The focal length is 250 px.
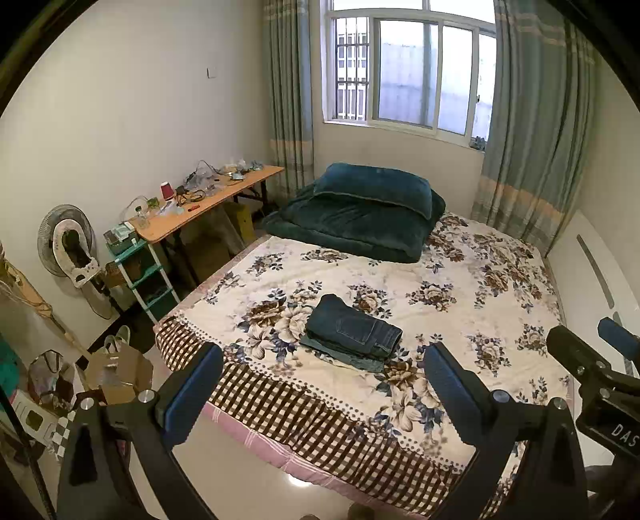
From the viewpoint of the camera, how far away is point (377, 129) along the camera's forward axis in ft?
5.701

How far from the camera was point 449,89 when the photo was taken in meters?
1.313

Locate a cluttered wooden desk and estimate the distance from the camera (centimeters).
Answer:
(208, 199), 136.5 centimeters

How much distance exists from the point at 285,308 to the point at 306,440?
0.527 m

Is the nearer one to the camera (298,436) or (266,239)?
(298,436)

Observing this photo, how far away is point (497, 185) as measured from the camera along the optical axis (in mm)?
1371

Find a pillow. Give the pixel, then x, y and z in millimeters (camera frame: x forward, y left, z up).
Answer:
(360, 211), at (1261, -197, 308)

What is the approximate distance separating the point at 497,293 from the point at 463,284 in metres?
0.200

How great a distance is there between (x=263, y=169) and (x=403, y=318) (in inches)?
60.50

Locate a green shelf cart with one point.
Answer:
[140, 275]

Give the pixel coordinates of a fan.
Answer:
(67, 244)

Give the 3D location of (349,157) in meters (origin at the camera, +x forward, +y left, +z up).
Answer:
(2.025, -0.241, 1.017)

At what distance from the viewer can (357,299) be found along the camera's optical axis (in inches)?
39.71

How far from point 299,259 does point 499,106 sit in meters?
1.675

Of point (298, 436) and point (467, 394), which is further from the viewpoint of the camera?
point (298, 436)

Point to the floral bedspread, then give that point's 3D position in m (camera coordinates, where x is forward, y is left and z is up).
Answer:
(472, 320), at (0.897, -0.649, -0.220)

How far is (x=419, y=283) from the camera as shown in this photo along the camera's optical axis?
1.073m

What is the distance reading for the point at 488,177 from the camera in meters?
1.387

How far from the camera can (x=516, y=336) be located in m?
0.804

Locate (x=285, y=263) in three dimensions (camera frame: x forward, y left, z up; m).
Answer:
(1.187, 0.183, 0.033)

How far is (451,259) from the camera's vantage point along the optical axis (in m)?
1.204

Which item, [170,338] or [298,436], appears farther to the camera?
[170,338]
